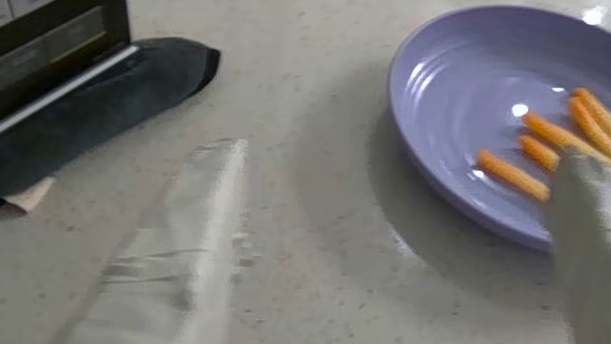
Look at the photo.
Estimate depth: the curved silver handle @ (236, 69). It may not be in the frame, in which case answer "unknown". unknown
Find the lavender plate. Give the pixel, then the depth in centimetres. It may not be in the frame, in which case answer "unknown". (475, 88), 41.2 centimeters
